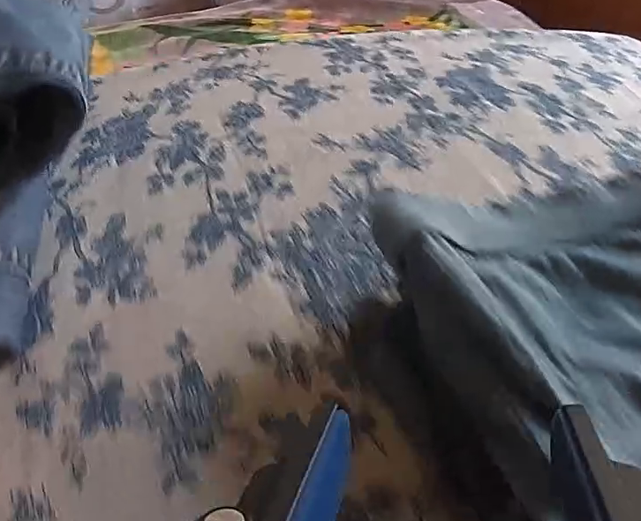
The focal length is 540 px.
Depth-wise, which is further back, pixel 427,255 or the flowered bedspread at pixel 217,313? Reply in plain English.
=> Looks like the flowered bedspread at pixel 217,313.
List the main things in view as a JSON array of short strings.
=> ["floral patterned cloth", "grey-green fabric", "blue denim fabric", "colourful flowered cloth", "gripper jaws"]
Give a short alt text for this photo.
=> Gripper over clothes on a floral bedspread
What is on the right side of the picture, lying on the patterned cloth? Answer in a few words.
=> a piece of grey-green fabric
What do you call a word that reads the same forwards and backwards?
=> a palindrome
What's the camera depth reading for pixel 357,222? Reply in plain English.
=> Pixel 357,222 sits about 236 mm away.
